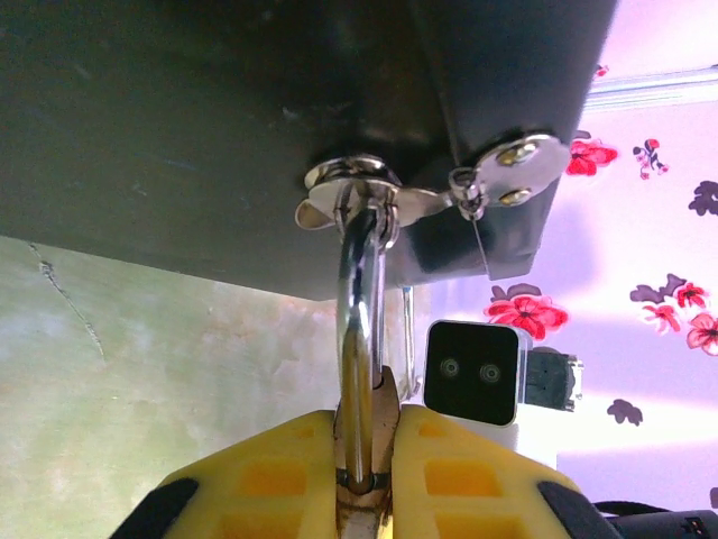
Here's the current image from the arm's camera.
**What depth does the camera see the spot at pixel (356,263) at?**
About 2.6 in

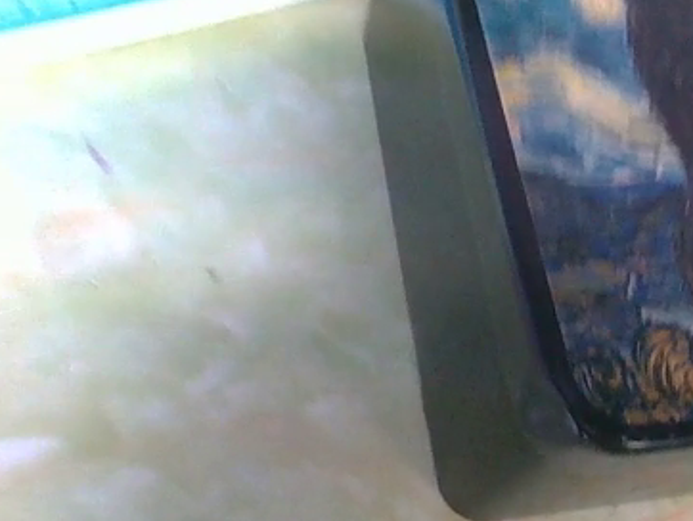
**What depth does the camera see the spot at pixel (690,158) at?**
About 5.7 in

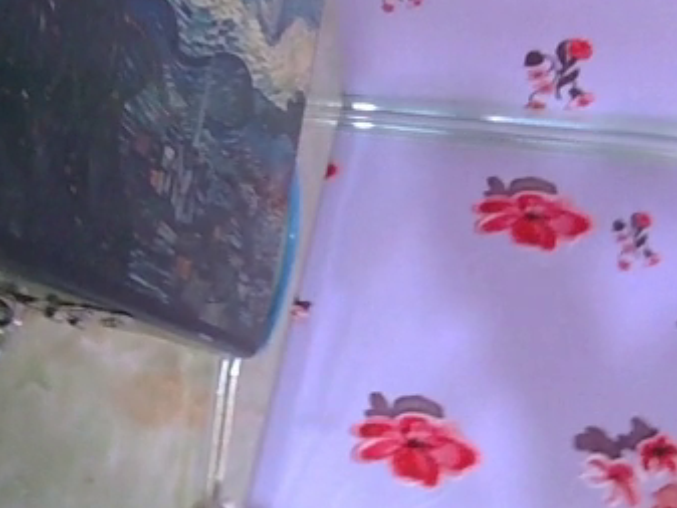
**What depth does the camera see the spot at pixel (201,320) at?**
About 7.8 in

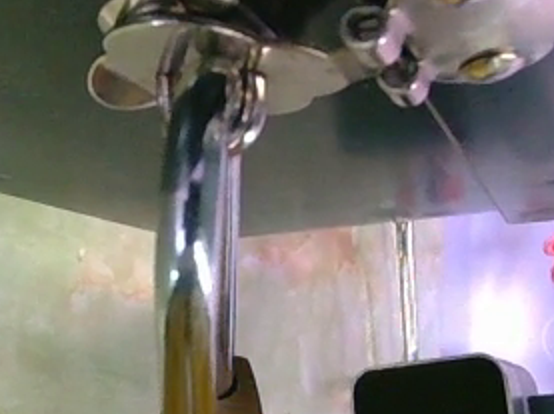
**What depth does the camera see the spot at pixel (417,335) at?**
About 20.2 in

